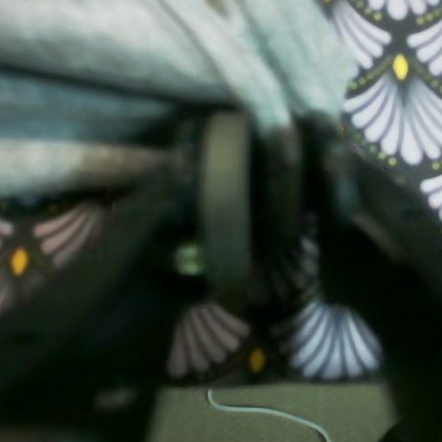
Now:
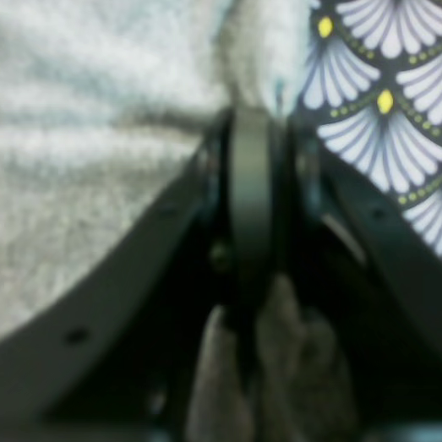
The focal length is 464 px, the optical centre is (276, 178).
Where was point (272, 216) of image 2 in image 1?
moved
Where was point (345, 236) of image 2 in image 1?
on the gripper
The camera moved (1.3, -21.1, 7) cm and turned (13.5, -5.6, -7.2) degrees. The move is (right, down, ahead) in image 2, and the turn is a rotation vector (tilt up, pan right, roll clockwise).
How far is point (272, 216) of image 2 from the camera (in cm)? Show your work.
Match in image 1: it moved, so can't triangulate
Depth: about 9.8 cm
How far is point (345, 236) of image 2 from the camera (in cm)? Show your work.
Match in image 1: it moves with the camera, so can't triangulate
Depth: about 8.1 cm
